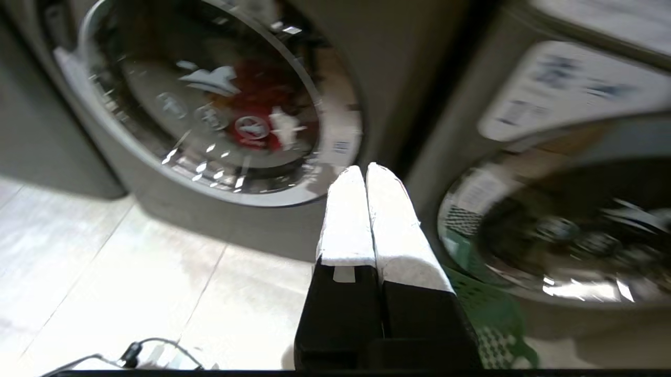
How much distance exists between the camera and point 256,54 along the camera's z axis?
0.486m

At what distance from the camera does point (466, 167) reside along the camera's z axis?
53.2 cm

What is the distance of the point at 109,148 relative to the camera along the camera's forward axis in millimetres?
781

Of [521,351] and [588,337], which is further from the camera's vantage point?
[588,337]

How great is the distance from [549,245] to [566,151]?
25.5 cm

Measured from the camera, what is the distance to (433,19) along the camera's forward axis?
39.2cm

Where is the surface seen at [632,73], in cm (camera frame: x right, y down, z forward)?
(30.4, -11.8, 34.6)

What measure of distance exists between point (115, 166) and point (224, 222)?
300 mm

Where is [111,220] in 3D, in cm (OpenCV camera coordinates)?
(-69.7, 10.0, 104.6)

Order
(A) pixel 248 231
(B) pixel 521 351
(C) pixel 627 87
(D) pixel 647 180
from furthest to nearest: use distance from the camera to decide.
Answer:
(A) pixel 248 231, (B) pixel 521 351, (D) pixel 647 180, (C) pixel 627 87

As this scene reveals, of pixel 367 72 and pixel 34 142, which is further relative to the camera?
pixel 34 142

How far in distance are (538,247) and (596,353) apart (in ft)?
2.068

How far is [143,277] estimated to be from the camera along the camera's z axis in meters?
0.967

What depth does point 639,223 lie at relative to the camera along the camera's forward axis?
52.8 cm

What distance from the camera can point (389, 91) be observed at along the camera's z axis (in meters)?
0.486

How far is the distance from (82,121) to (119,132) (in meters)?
0.118

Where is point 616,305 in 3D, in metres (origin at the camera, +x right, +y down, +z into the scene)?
(0.587, 0.248, 0.705)

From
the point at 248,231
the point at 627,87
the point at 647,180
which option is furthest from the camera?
the point at 248,231

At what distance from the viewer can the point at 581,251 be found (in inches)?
24.45

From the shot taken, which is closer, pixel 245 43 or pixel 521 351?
pixel 245 43

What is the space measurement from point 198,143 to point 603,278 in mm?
852

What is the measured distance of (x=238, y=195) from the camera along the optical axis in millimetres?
784

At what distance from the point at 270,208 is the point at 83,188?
0.632m
